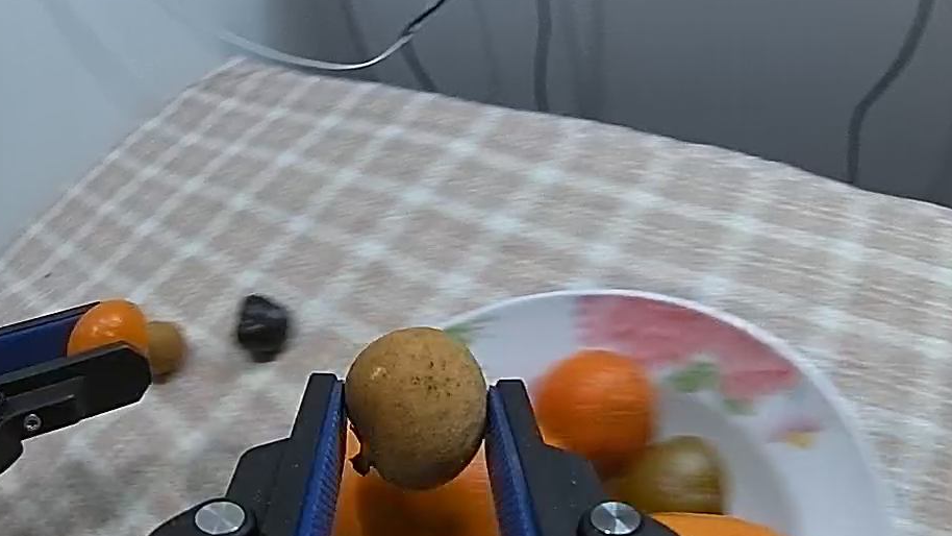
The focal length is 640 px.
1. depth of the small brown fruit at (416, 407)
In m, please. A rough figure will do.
0.11
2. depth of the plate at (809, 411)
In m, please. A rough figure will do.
0.15
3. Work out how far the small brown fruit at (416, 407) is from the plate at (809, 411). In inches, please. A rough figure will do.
5
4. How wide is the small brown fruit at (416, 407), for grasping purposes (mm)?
24
